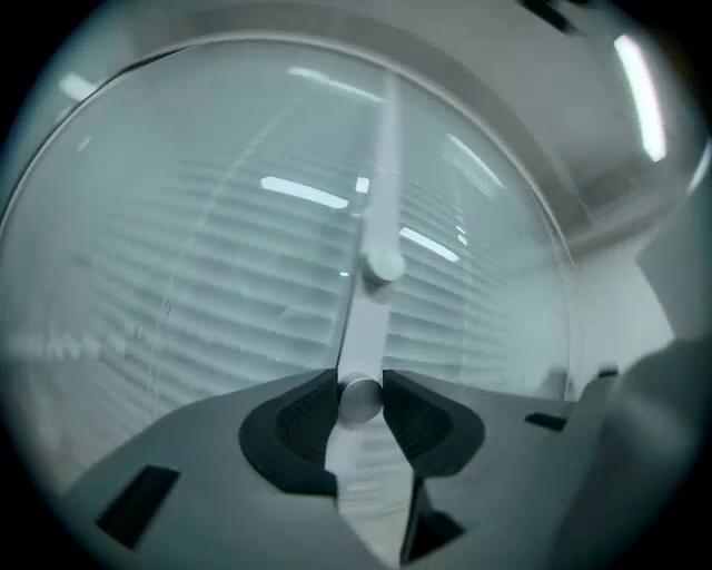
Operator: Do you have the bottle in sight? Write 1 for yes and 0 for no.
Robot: 0
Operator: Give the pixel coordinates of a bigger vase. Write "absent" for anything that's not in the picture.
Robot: absent
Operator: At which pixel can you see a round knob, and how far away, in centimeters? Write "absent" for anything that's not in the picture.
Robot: x=358, y=399, 9.5 centimetres
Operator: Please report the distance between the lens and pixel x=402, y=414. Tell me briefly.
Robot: Approximately 7.5 centimetres.
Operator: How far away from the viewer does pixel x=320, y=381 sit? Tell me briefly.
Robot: Maybe 7.8 centimetres.
